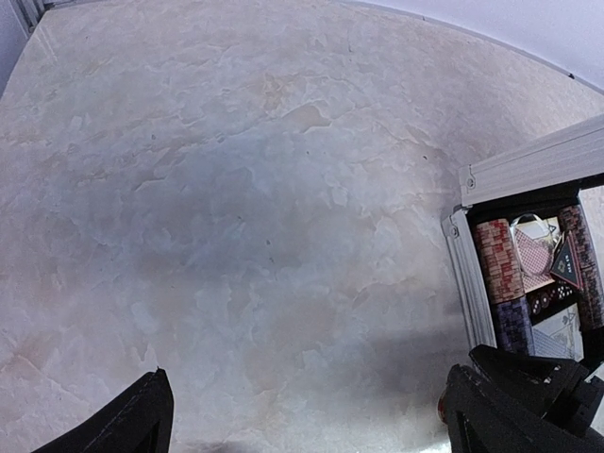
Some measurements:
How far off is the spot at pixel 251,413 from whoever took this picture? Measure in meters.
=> 0.210
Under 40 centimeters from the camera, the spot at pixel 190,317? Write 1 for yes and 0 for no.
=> 1
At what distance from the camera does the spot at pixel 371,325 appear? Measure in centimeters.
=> 24.6
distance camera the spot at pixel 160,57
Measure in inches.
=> 11.0
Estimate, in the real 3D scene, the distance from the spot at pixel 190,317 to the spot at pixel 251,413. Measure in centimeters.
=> 8.2
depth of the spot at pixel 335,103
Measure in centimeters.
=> 29.9
